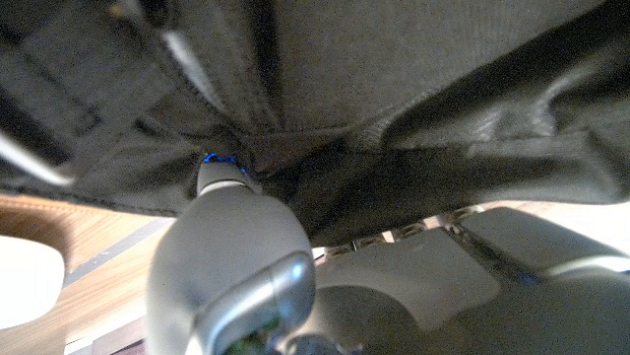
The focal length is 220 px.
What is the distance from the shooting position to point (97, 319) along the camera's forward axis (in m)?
0.277

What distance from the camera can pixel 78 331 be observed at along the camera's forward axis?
289 millimetres

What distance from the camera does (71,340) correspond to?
0.310m

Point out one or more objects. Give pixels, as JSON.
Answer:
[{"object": "cloth", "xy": [395, 108]}]
